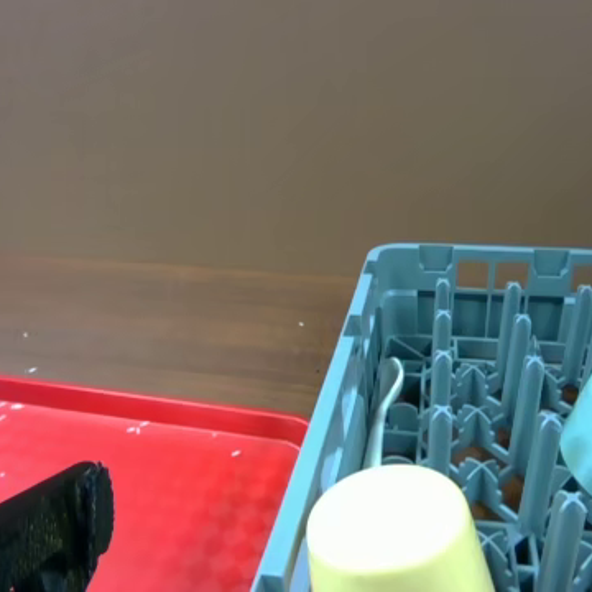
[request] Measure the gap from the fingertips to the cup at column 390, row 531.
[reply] 0.087 m.
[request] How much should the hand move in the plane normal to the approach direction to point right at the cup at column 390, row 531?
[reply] 0.009 m to the right and 0.069 m down.
